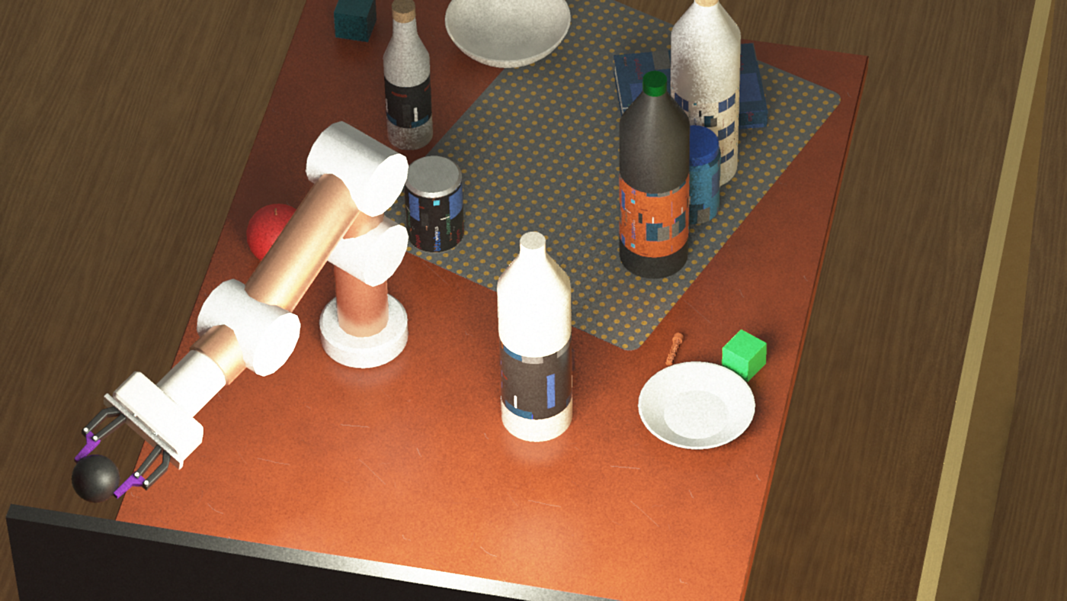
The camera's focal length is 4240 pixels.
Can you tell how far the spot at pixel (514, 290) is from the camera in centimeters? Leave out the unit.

505

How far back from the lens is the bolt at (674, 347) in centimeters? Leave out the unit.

531

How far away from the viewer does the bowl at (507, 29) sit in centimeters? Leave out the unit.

572

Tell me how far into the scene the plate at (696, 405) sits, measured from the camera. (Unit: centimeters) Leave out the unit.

525

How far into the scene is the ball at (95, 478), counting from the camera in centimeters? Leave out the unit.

495

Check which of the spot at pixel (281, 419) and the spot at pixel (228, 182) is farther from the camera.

spot at pixel (228, 182)

